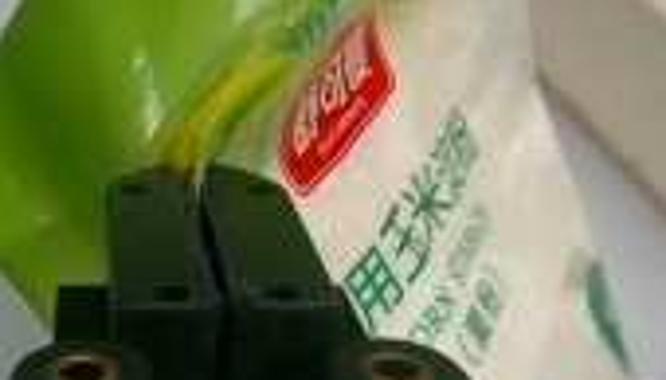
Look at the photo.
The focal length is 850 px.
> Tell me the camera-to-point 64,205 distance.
12.1 cm
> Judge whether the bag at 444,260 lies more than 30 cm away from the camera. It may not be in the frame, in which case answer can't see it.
nope
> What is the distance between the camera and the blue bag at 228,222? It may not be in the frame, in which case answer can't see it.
can't see it
